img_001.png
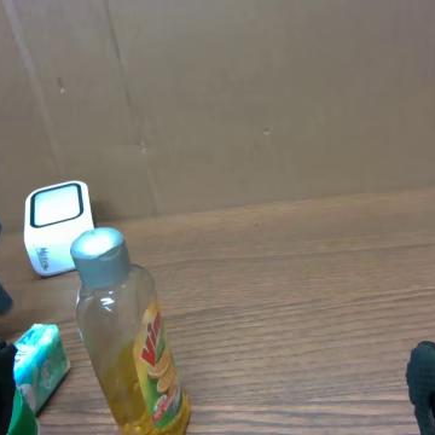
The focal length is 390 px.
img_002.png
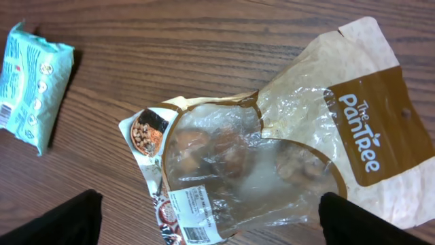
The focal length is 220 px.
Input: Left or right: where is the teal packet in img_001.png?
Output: left
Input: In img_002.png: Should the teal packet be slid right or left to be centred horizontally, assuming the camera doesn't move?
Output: right
